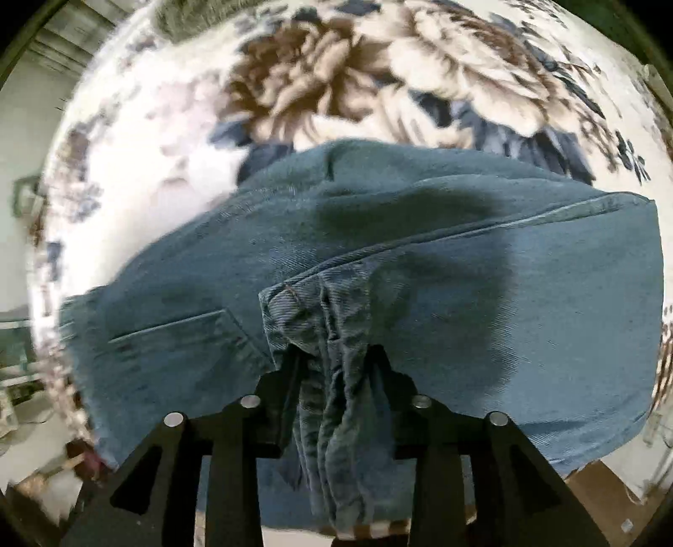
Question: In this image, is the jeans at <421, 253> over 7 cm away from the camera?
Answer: yes

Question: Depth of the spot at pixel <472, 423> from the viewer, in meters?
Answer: 0.065

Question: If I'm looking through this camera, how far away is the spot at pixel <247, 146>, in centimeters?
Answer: 17.2

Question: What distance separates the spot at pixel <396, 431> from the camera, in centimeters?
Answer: 6.4

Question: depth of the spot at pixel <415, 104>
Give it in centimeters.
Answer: 15.3

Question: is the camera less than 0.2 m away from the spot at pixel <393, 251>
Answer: yes

